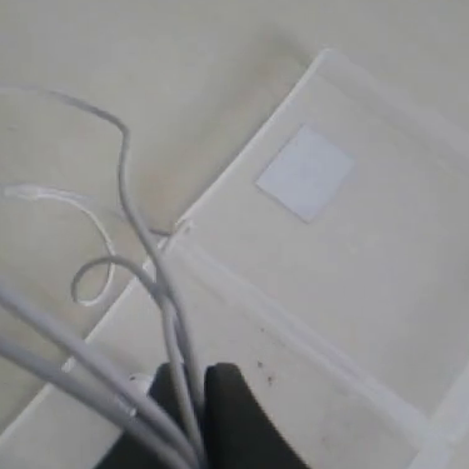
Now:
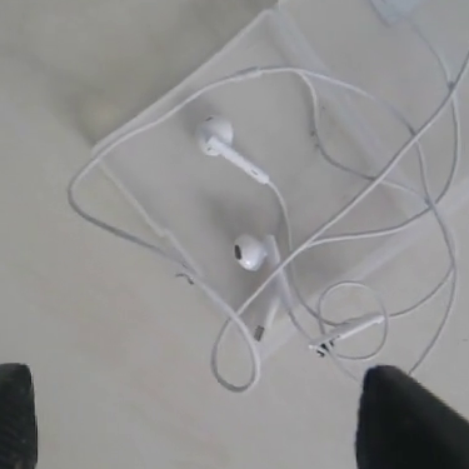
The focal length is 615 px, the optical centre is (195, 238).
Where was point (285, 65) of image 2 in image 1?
[205, 292]
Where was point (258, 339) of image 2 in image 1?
out of view
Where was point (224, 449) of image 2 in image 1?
out of view
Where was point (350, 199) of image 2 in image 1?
[331, 437]
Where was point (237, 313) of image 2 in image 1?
out of view
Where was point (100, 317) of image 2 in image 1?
out of view
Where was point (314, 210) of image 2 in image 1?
hidden
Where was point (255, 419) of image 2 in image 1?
out of view
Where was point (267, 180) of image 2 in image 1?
hidden
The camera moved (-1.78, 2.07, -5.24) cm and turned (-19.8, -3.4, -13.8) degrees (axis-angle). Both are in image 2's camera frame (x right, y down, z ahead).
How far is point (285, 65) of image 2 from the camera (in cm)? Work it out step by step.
Same point in image 1: (205, 292)
Lens distortion: small
Corrected for the turn = (205, 292) rotated by (19.8, 3.4, 13.8) degrees = (255, 83)
Shift in x = 255 - 285 = -30 px
Pixels from centre = 255 - 195 = 60 px
Depth = (focal length × move right - pixels from centre × move ahead) / shift = (615 × (-1.78) - 60 × (-5.24)) / (-30) = (-1094.7 - (-314.4)) / (-30) = -780.3 / (-30) = 26.0 cm
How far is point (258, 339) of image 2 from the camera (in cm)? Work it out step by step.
Same point in image 1: out of view, so can't triangulate
Depth by eye ≈ 27.0 cm
